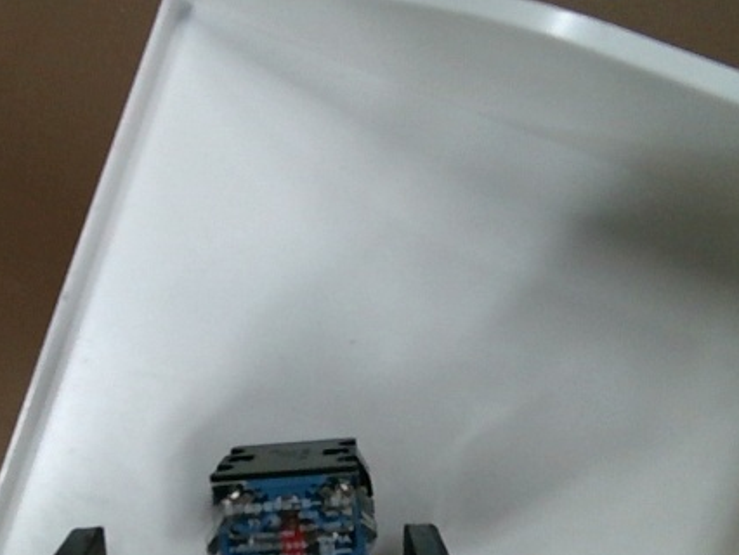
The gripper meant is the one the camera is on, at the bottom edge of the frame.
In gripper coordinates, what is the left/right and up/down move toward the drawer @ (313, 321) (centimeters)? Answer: It's 1.5 cm to the right and 5.4 cm up in the gripper's frame.
